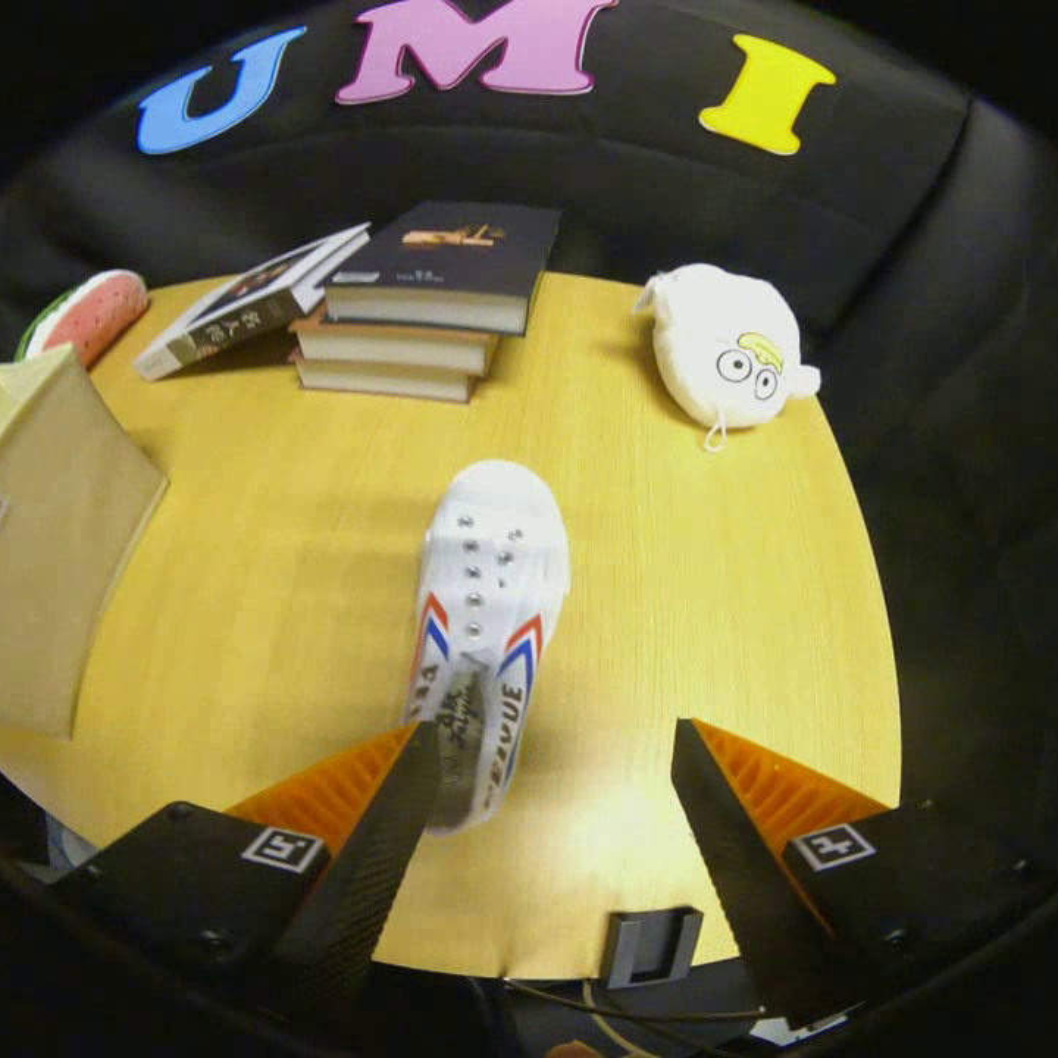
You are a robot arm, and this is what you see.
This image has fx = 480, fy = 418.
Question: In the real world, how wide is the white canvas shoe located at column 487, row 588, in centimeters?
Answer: I'd say 6.6 cm.

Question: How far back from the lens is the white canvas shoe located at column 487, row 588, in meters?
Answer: I'd say 0.254 m.

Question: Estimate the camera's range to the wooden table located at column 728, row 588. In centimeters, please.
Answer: 32.5 cm from the camera.

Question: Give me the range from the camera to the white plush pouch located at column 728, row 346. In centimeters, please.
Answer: The depth is 34.7 cm.

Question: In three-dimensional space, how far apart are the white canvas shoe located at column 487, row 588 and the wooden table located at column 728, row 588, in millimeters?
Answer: Roughly 172 mm.

